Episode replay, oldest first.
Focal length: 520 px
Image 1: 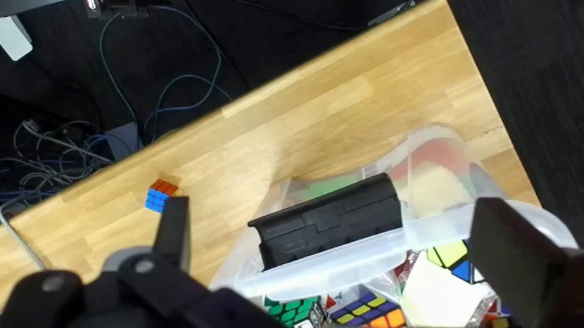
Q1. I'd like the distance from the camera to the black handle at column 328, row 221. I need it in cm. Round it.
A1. around 39cm

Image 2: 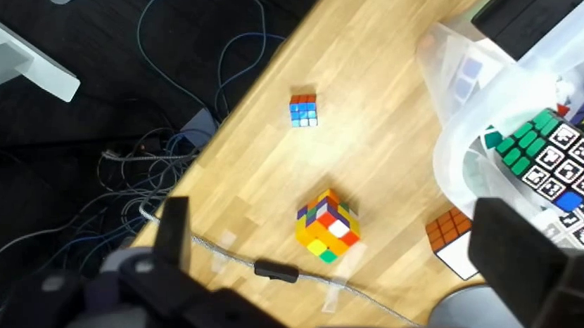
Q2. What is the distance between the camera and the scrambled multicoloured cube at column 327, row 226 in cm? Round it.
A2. around 62cm

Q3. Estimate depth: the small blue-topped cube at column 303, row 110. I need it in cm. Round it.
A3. around 60cm

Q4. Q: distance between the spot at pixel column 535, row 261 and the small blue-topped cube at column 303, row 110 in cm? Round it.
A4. around 47cm

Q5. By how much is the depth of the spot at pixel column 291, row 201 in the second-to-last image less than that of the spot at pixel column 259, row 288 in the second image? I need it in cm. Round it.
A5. 18cm

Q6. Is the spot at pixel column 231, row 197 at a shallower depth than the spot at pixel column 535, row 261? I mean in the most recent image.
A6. no

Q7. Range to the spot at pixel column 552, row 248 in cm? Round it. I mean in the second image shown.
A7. around 14cm

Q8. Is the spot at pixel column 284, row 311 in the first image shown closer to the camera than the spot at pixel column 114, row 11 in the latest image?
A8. yes

